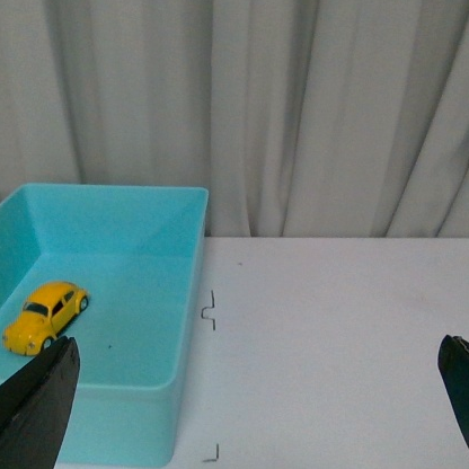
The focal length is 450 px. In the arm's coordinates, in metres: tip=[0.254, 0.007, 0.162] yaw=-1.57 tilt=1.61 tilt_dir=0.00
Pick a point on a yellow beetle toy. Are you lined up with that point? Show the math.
Yellow beetle toy: pixel (46, 317)
Where the gripper would land if lowered straight down: below the picture
Offset right in the picture ~ -0.162 m
Offset up in the picture ~ 0.271 m
Picture right, in the arm's axes = (cos(yaw), sin(yaw)) = (cos(-1.57), sin(-1.57)) = (0.001, -1.000)
Picture up, in the arm's axes = (-sin(yaw), cos(yaw)) = (1.000, 0.001)
Move = offset right * picture right + offset up * picture up = -0.162 * (0.001, -1.000) + 0.271 * (1.000, 0.001) = (0.271, 0.162) m
Target = tip + move = (0.254, 0.007) + (0.271, 0.162) = (0.525, 0.169) m
Length of the move = sqrt(0.271**2 + 0.162**2) = 0.316 m
Lined up (within 0.02 m)? 0.316 >= 0.02, so no
